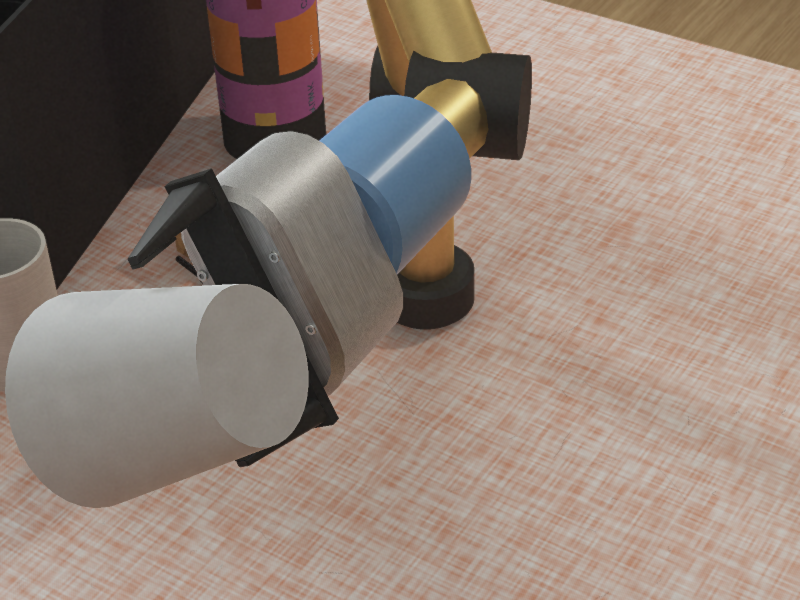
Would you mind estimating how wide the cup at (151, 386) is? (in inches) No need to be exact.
3
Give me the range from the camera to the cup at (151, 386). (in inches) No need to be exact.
22
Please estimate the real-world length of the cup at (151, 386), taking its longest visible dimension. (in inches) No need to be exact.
4
